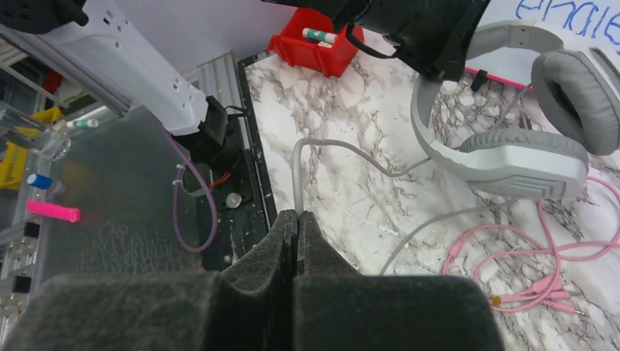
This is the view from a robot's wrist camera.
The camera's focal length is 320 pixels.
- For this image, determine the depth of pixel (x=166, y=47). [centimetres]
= 68.8
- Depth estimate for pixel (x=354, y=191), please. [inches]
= 20.1
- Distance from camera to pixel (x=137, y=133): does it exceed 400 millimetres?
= yep
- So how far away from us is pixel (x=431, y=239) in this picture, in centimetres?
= 44.8
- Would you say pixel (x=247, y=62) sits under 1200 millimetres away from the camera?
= yep
